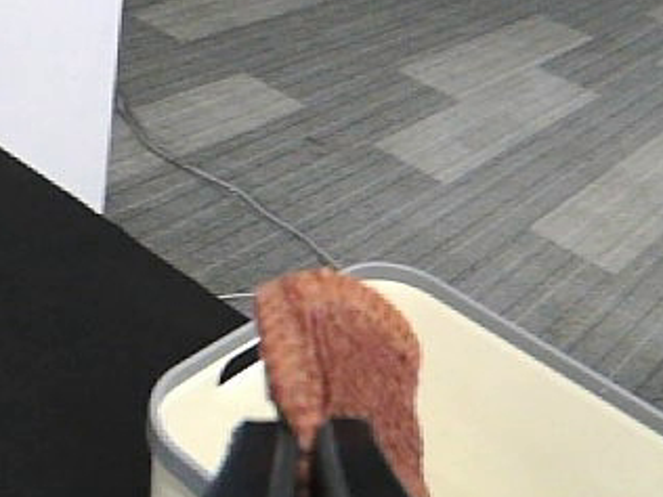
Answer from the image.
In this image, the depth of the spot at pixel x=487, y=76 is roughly 328 cm.
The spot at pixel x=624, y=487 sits 66 cm from the camera.
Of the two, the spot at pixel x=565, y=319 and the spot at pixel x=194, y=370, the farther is the spot at pixel x=565, y=319.
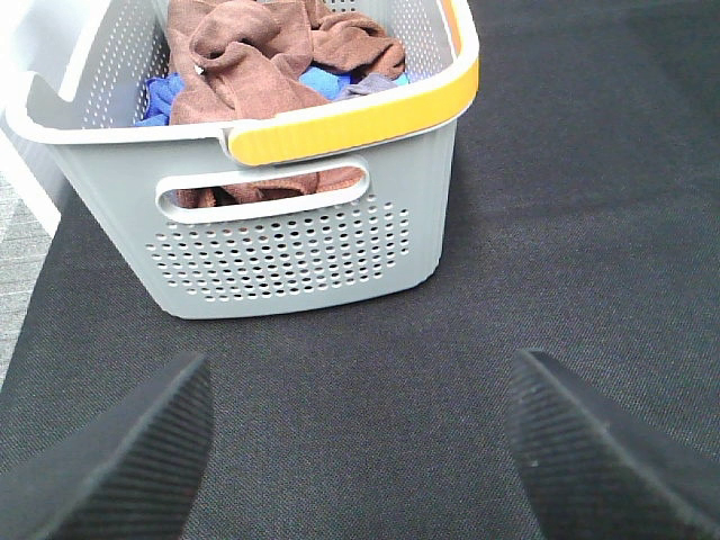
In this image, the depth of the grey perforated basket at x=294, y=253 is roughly 36 cm.
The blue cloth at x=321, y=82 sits 50 cm from the camera.
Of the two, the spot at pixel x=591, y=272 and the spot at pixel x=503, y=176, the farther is the spot at pixel x=503, y=176.
